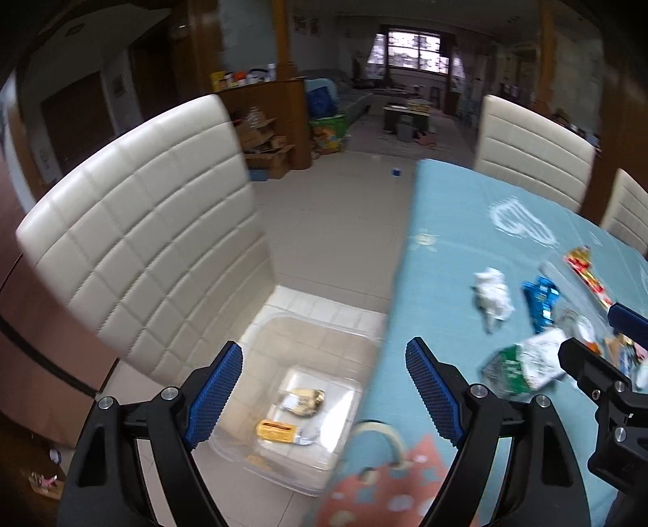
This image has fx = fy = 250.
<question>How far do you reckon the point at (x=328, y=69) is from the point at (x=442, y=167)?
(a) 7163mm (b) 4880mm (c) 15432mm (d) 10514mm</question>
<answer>b</answer>
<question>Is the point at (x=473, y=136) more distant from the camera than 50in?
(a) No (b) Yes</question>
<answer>b</answer>
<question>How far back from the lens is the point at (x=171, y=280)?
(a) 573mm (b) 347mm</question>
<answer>b</answer>
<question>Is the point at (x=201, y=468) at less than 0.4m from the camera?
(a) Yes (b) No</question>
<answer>b</answer>
